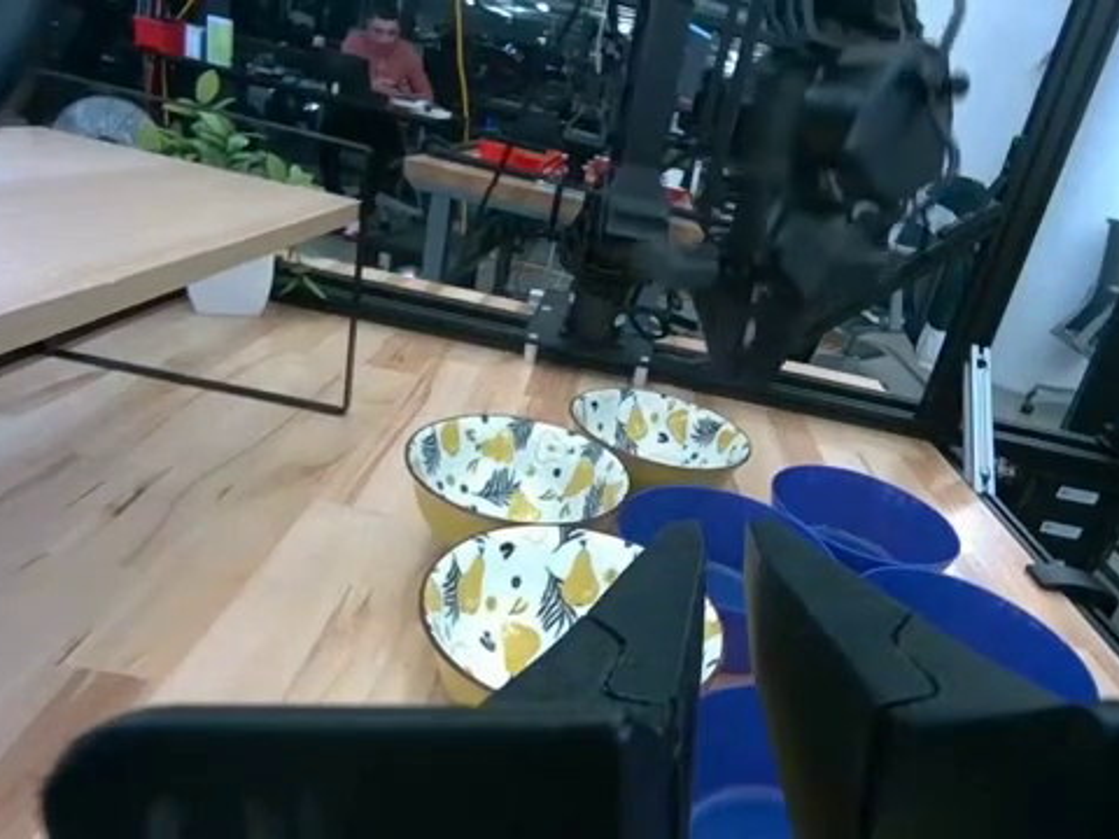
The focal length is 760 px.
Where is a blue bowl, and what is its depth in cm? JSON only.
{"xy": [880, 527], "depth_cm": 53.9}
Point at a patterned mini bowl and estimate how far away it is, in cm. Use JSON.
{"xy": [651, 434], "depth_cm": 59.5}
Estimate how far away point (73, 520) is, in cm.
37.2
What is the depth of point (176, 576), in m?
0.353
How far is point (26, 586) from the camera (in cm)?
32.5
